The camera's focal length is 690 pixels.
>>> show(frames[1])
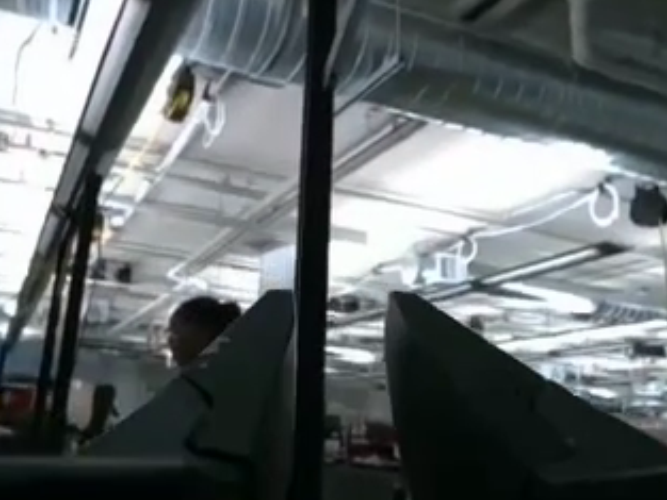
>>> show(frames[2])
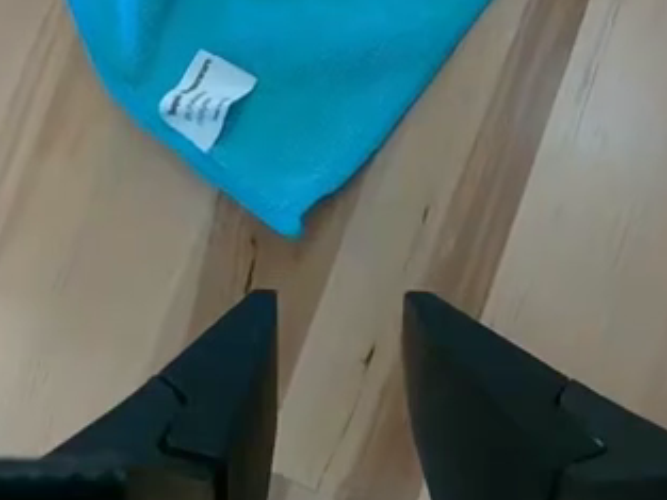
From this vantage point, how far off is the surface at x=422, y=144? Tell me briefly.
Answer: Maybe 0.21 meters.
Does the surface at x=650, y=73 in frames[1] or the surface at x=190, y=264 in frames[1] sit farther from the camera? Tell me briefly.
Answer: the surface at x=190, y=264 in frames[1]
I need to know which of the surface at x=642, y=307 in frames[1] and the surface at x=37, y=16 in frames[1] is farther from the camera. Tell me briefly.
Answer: The more distant is the surface at x=642, y=307 in frames[1].
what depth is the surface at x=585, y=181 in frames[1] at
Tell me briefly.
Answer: It's about 4.46 meters away.
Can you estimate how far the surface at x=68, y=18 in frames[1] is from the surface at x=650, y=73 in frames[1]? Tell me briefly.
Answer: ~2.26 meters
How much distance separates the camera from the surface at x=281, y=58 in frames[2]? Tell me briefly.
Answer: It's roughly 0.21 meters from the lens.
